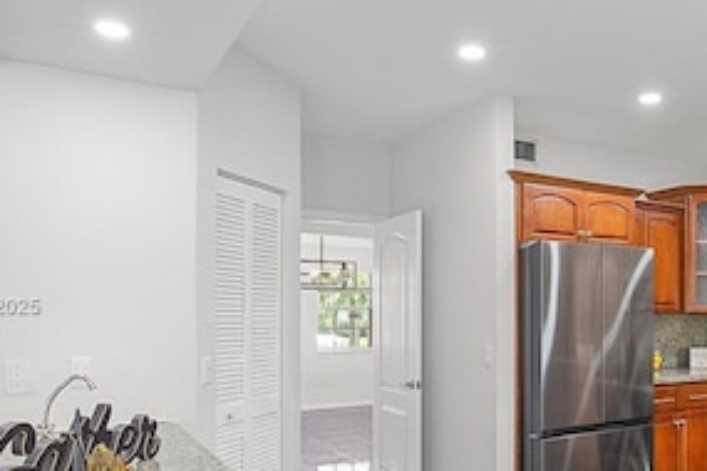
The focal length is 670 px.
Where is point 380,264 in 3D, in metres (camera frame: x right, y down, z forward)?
(0.24, 0.23, 5.13)

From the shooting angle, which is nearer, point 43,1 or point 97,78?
point 43,1

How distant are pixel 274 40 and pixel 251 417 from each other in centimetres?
195

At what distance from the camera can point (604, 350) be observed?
3916 mm

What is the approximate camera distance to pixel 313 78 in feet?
13.3

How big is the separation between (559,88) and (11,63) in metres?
2.65

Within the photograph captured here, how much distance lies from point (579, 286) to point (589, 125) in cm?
138

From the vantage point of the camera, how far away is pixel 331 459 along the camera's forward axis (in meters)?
6.63

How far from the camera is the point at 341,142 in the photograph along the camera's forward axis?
209 inches

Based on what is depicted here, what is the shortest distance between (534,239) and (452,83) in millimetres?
1040

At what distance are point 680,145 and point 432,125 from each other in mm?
2043

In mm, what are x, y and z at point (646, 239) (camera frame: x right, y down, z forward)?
(2155, 14, 4639)

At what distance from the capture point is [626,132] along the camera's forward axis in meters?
4.79

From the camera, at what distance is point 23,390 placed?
10.1ft

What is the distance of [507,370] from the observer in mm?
3927

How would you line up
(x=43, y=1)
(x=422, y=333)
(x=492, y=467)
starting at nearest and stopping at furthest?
1. (x=43, y=1)
2. (x=492, y=467)
3. (x=422, y=333)

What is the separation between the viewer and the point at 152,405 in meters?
3.23

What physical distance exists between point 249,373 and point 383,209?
79.2 inches

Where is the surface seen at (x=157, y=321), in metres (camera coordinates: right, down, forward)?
(-0.83, 0.40, 3.28)

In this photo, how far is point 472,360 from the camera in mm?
4159

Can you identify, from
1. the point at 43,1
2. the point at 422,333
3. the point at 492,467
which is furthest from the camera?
the point at 422,333

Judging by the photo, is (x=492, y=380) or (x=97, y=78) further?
(x=492, y=380)
